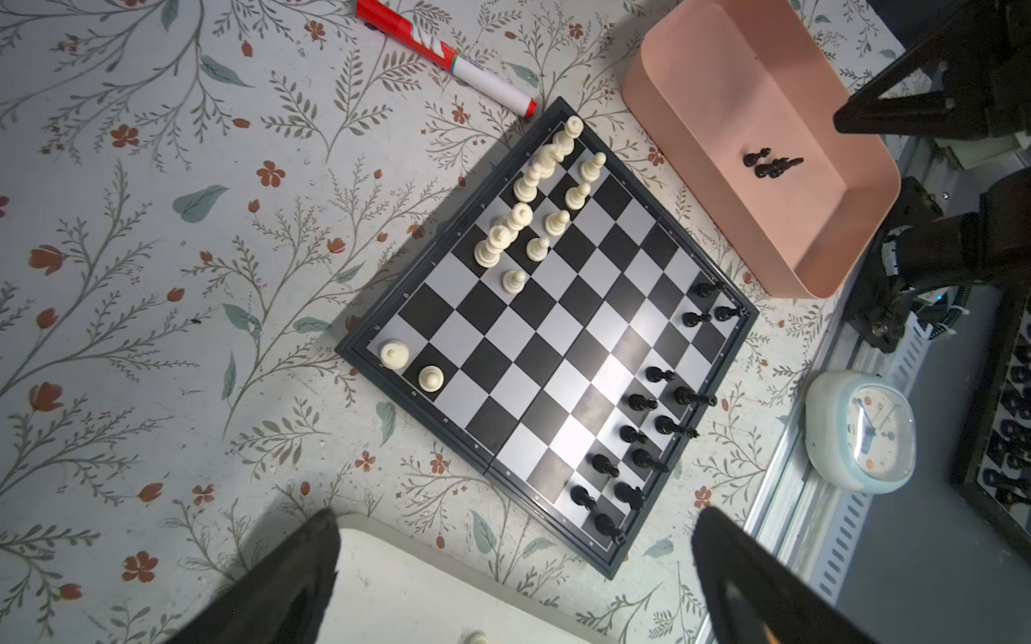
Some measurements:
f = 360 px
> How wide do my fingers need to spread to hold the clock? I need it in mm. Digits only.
102
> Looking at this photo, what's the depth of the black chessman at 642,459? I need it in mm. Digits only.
276
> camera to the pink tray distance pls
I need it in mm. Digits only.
367
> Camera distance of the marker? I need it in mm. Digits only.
271
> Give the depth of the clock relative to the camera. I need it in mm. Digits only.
334
